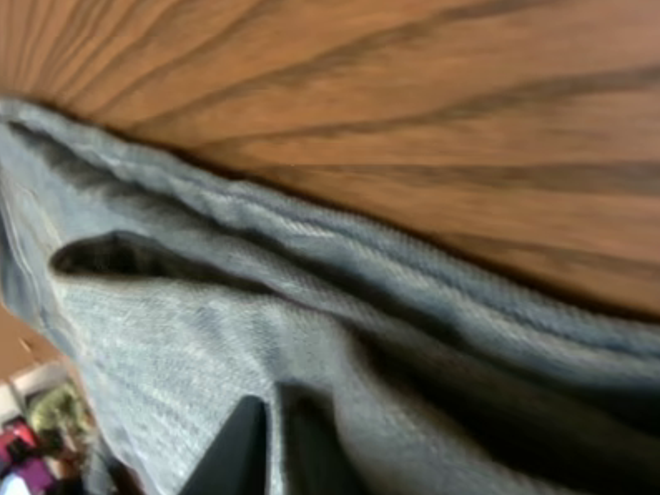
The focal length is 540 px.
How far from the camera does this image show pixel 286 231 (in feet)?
0.32

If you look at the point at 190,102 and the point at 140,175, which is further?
the point at 140,175

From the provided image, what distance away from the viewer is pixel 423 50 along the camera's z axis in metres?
0.06

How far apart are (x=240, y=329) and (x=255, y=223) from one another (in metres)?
0.02

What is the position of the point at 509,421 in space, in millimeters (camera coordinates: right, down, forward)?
(21, 21, 68)

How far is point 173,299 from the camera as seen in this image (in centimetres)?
11.3

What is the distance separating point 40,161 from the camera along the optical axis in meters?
0.22

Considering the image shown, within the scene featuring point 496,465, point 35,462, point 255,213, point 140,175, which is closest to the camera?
point 496,465

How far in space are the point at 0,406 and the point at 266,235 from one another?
4.14 metres

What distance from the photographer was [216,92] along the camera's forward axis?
0.351ft

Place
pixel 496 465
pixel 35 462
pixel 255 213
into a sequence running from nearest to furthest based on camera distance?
pixel 496 465, pixel 255 213, pixel 35 462

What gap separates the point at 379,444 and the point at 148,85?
0.349 feet

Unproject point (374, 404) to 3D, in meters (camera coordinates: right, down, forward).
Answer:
(0.006, 0.021, 0.074)

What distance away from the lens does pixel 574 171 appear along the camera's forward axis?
55 mm

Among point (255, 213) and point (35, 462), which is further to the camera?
point (35, 462)

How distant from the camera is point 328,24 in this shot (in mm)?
75

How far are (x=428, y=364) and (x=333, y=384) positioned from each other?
0.02 meters

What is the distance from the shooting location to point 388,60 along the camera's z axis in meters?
0.07

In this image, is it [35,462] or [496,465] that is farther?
[35,462]

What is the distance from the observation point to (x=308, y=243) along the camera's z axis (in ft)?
0.30

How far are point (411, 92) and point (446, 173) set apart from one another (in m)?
0.01

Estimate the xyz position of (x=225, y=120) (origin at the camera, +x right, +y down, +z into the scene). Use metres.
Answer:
(-0.022, -0.026, 0.108)

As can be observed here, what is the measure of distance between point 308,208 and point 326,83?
0.02m
